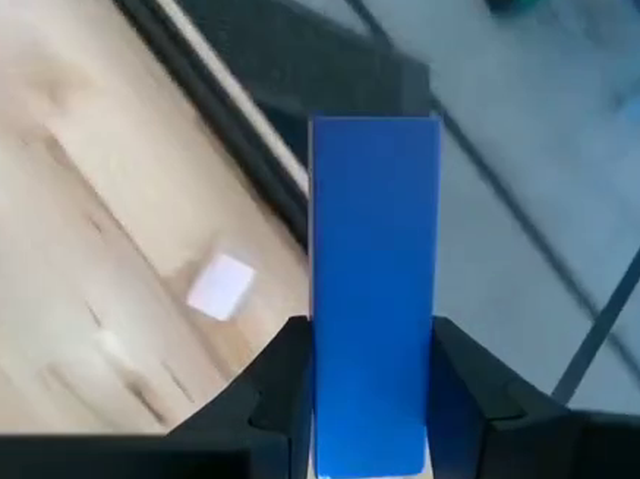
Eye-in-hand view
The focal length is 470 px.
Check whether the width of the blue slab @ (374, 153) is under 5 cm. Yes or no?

yes

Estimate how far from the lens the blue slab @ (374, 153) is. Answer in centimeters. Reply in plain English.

The camera sees the blue slab @ (374, 153) at a depth of 8.6 cm.

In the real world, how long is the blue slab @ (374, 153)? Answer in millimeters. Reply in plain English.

The true length of the blue slab @ (374, 153), not its pixel size, is 71 mm.

